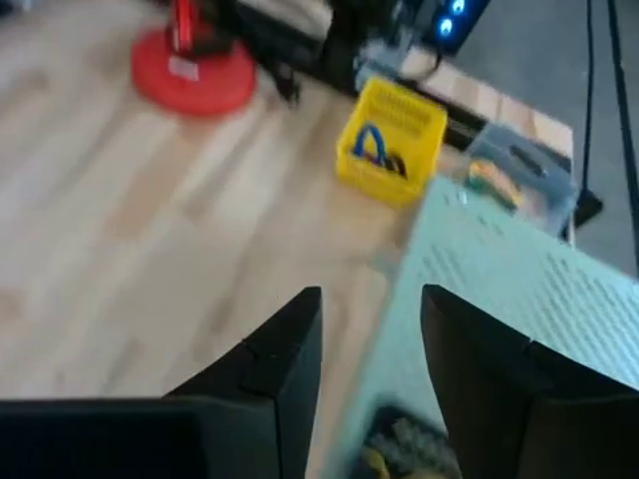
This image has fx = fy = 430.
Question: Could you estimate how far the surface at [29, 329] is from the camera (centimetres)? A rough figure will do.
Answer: Maybe 36 cm.

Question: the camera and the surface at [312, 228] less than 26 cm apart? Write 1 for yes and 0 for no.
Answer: 0

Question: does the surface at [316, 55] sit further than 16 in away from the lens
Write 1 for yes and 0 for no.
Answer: 1

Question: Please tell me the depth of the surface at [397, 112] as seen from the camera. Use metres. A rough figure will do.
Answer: It's about 0.56 m away.

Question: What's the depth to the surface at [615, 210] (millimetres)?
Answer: 1953 mm from the camera.

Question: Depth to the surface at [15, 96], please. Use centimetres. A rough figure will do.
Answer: 46 cm from the camera.

